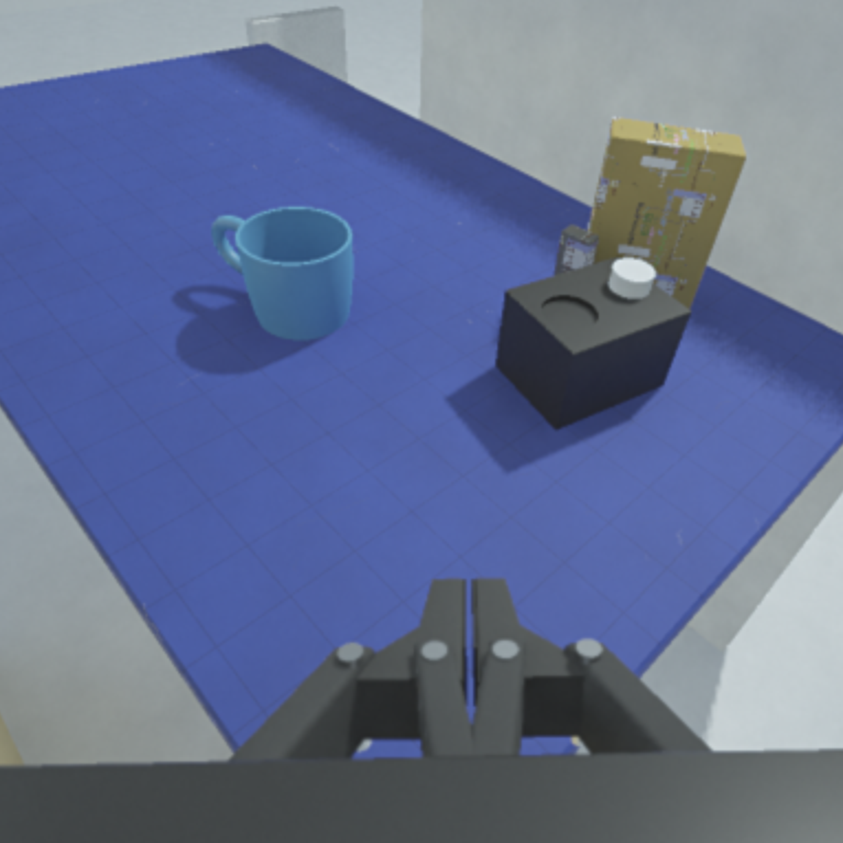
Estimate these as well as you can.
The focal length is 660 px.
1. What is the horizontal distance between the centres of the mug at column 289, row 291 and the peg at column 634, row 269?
approx. 23 cm
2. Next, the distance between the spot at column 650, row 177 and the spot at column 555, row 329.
approx. 15 cm
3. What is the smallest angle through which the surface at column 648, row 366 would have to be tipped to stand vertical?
approx. 0 deg
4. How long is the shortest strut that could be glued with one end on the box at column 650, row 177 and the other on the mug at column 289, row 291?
approx. 18 cm
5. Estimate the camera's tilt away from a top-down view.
approx. 45 deg
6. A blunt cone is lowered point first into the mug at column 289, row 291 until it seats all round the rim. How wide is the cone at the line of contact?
approx. 7 cm
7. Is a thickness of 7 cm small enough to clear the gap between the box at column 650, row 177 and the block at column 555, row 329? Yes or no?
no
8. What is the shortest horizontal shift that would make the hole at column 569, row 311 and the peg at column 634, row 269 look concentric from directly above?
approx. 5 cm
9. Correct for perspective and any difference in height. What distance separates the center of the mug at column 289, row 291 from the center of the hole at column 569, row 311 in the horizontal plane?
approx. 20 cm
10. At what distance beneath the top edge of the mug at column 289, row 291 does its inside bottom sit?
approx. 6 cm
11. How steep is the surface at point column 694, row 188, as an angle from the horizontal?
approx. 90 deg
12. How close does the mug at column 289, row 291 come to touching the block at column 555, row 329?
approx. 11 cm
